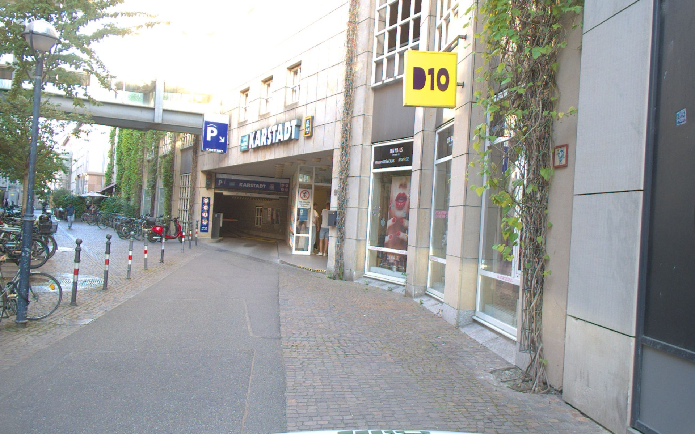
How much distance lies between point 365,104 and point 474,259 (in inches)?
264

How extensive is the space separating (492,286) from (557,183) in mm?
3303

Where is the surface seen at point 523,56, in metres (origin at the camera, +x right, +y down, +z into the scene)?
(1.67, -1.47, 5.73)

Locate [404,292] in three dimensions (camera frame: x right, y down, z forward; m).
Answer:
(1.10, 1.62, 12.58)

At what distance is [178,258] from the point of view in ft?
62.2

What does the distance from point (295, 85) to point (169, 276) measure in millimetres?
7477

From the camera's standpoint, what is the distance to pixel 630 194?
4393 millimetres

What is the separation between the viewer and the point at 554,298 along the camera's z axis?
5710 millimetres

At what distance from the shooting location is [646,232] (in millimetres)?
4180

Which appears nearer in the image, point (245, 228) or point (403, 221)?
point (403, 221)

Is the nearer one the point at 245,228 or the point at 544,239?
the point at 544,239

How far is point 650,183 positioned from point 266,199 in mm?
26085

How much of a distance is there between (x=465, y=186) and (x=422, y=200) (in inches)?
115

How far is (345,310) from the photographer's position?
9723 millimetres

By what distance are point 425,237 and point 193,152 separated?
63.5 feet

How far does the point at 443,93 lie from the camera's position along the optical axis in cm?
903

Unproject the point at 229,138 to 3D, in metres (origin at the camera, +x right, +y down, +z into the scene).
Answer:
(-5.11, -2.97, 24.17)

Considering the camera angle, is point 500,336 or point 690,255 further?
point 500,336

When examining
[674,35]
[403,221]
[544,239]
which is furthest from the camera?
[403,221]

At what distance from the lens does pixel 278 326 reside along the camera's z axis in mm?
8098

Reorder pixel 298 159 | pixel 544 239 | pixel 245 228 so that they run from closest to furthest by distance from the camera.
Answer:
pixel 544 239
pixel 298 159
pixel 245 228

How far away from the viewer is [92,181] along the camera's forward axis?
79.8m

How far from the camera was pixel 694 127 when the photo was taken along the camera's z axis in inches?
150
